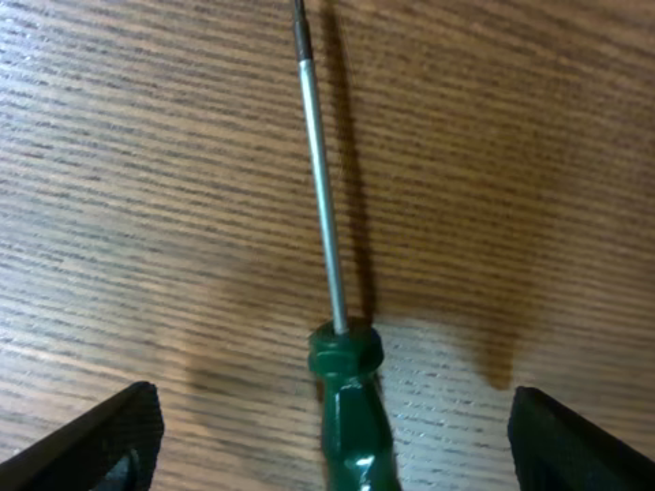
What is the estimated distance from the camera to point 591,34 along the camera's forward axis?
8.2 cm

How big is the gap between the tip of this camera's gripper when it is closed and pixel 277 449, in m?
0.026

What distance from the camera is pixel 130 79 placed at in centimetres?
8.6

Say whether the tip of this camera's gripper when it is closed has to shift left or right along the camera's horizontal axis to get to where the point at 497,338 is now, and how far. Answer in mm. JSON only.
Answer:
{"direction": "right", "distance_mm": 38}

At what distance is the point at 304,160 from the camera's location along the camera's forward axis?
90 millimetres

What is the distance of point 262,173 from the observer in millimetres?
91

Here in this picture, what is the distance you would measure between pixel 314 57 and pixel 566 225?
6.2cm

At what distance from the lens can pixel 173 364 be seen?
0.103 meters

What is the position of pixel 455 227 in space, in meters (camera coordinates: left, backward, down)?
(-0.027, -0.093, -0.004)

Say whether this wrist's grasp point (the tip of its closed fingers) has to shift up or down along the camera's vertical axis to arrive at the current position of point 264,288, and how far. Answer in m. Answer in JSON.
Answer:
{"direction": "up", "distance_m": 0.025}

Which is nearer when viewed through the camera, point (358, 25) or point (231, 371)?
point (358, 25)

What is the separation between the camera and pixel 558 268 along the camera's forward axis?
9.5 cm

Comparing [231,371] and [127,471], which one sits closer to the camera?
[127,471]

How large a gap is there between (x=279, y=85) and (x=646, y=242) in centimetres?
8.4

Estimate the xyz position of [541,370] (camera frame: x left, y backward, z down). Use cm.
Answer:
(-5.0, -10.3, 2.9)

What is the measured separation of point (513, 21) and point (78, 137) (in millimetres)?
88

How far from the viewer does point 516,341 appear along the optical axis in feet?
0.330

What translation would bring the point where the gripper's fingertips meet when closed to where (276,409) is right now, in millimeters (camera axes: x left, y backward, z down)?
(14, -12, 5)

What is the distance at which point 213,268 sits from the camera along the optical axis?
0.097 m

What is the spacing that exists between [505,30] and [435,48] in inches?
0.53

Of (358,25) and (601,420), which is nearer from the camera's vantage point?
(358,25)

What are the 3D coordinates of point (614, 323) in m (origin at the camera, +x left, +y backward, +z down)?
(-0.065, -0.099, 0.018)

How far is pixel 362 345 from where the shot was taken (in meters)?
0.089

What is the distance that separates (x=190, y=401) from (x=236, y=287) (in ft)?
0.106

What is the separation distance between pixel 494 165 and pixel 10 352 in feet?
0.381
